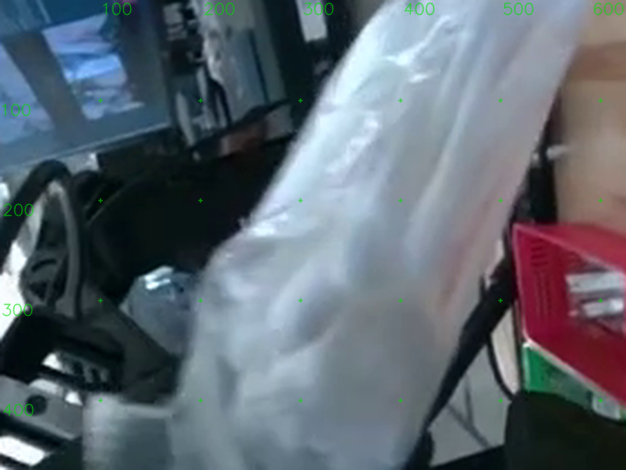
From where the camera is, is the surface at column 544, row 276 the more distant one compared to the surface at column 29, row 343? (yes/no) Yes.
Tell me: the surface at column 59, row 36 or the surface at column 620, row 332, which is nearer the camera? The surface at column 620, row 332.
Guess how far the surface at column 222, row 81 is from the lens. 132.9 cm.
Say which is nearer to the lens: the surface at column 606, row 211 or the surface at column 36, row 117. The surface at column 606, row 211.
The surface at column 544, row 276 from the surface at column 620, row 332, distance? 7.8 cm.
